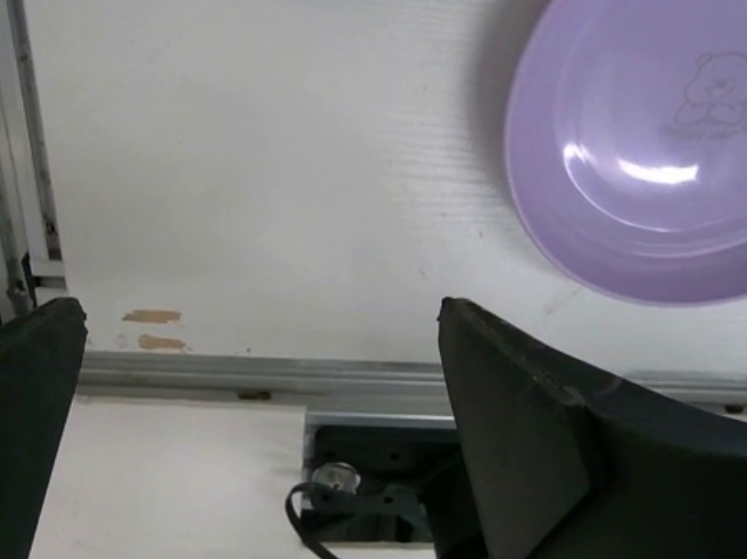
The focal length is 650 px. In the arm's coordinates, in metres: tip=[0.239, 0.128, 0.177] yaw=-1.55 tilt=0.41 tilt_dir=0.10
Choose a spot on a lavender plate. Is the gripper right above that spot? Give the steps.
Lavender plate: pixel (659, 116)
Where the gripper would land: (281, 111)
Error right in the picture ≈ 0.170 m
Error up in the picture ≈ -0.002 m
Picture right, in the arm's axes = (cos(yaw), sin(yaw)) = (cos(-1.55), sin(-1.55)) = (0.021, -1.000)
Picture up, in the arm's axes = (-sin(yaw), cos(yaw)) = (1.000, 0.021)
Move = error right × picture right + error up × picture up = 0.170 × (0.021, -1.000) + (-0.002) × (1.000, 0.021) = (0.002, -0.170) m
New position = tip + move = (0.239, 0.128) + (0.002, -0.170) = (0.241, -0.042) m
Length of the move = √(0.002² + (-0.170)²) = 0.170 m
Lined up (within 0.02 m)? 0.170 ≥ 0.02, so no
